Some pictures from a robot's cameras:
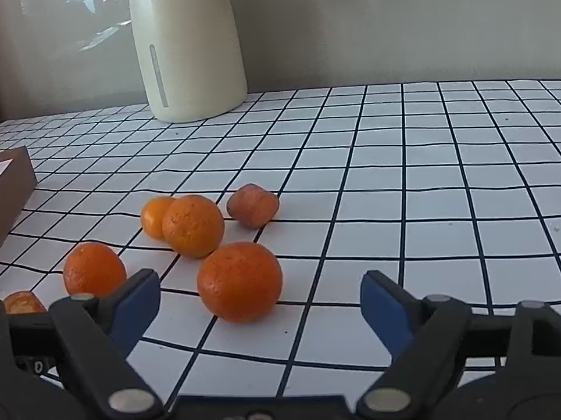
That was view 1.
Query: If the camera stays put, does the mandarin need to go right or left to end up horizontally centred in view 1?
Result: right
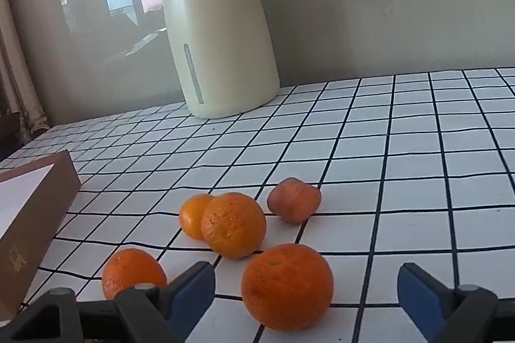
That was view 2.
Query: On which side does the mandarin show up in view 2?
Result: left
